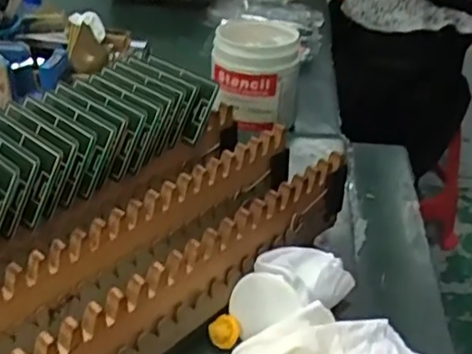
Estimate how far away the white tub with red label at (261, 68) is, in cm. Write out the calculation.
Opposite edges: (252, 19), (252, 131)
Physical size ≈ 12.1 cm
Size in the image = 131 - 19 = 112 px
Focal length ≈ 610 px
Depth = focal length · physical size / size in the image = 610 · 12.1 / 112 = 65.9 cm
